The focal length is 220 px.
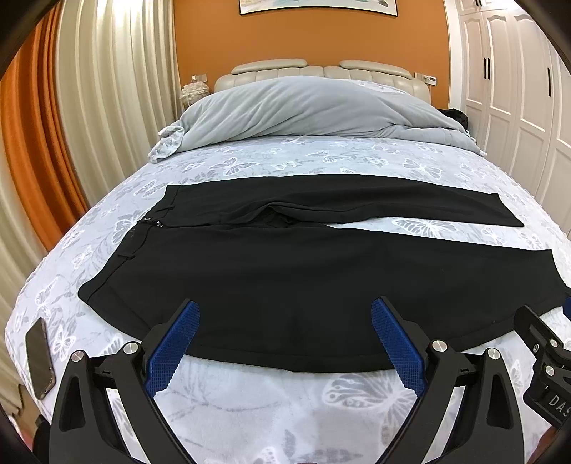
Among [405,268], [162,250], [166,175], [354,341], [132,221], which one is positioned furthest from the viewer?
[166,175]

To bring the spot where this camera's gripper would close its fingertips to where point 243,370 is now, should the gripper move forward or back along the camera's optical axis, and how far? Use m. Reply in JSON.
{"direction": "forward", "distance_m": 0.059}

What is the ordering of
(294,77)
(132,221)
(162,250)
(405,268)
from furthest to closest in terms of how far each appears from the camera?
(294,77)
(132,221)
(162,250)
(405,268)

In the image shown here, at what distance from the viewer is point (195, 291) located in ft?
0.848

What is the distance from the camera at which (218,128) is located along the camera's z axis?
0.810m

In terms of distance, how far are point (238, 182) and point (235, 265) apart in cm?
26.4

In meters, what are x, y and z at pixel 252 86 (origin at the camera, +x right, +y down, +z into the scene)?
(-0.145, -0.654, 0.776)

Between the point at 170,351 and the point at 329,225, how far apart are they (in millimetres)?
313

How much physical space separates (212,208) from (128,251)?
18.6cm

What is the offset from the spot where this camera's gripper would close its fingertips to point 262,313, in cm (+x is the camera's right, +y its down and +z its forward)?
(-2.6, 4.5, 10.1)

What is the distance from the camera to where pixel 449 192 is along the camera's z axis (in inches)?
16.35

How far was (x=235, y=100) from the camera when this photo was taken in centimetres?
77.8

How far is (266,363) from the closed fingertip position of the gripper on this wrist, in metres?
0.103

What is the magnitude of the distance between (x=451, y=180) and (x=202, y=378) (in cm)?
74.3

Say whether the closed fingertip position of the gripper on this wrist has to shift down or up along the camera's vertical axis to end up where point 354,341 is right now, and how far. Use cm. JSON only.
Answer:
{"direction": "down", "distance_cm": 6.6}

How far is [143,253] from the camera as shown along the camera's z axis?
32.3 centimetres

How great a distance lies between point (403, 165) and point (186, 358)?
0.707 meters

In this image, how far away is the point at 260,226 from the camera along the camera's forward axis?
1.151 feet

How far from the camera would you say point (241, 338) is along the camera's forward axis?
0.211m

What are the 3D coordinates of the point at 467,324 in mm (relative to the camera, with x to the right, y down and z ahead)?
(215, 100, 184)

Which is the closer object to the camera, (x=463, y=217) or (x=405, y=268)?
(x=405, y=268)

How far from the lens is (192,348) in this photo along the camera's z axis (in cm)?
20.2

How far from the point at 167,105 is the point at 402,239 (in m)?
2.283

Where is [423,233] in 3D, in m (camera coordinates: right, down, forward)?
(0.238, -0.012, 0.333)

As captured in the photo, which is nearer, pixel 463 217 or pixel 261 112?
pixel 463 217

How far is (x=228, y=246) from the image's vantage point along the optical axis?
0.318 meters
